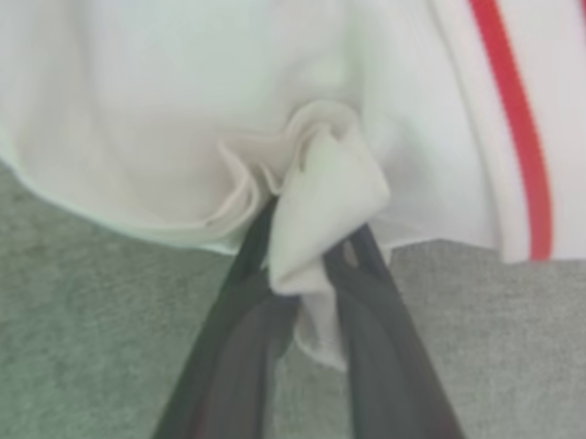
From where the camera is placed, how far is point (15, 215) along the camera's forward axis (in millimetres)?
79

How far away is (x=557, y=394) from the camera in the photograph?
0.122 m

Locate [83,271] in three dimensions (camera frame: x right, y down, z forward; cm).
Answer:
(-3.4, 0.8, 8.6)

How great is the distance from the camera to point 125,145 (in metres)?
0.078

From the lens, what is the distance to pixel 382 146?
3.31 inches

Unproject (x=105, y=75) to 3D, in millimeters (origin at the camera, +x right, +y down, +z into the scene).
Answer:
(-27, -21, 73)

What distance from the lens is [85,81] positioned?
0.236 feet

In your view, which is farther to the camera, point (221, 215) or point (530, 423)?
point (530, 423)

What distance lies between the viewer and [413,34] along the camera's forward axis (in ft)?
0.243

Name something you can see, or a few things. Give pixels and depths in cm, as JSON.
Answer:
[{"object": "white sleeves", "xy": [110, 17], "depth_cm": 6.9}]

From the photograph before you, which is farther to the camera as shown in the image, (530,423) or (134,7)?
(530,423)

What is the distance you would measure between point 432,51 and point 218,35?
0.108 ft

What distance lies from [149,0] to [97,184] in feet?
0.093

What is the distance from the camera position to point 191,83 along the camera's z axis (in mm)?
75

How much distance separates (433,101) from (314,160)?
22 mm

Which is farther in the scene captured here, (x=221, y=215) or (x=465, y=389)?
(x=465, y=389)

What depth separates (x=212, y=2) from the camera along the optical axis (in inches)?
2.75

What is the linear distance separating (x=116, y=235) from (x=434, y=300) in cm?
6.1
